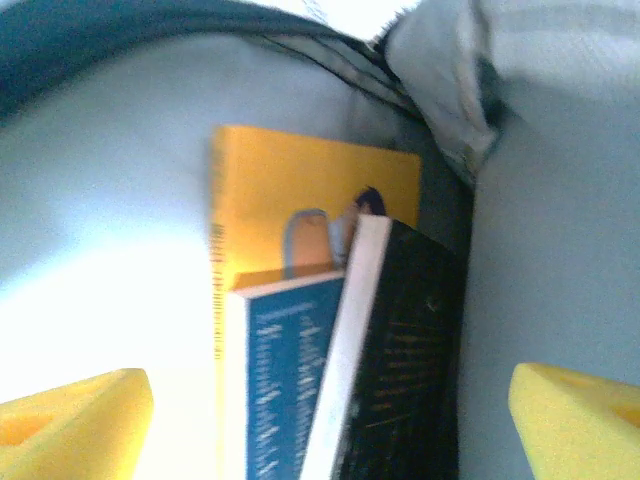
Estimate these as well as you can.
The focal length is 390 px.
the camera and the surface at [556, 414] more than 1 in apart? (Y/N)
Y
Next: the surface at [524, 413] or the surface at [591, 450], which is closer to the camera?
the surface at [591, 450]
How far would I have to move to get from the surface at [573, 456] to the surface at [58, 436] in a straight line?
3.6 in
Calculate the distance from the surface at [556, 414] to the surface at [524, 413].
0.5 in
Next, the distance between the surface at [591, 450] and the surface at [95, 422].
3.5 in
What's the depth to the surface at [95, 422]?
2.9 in
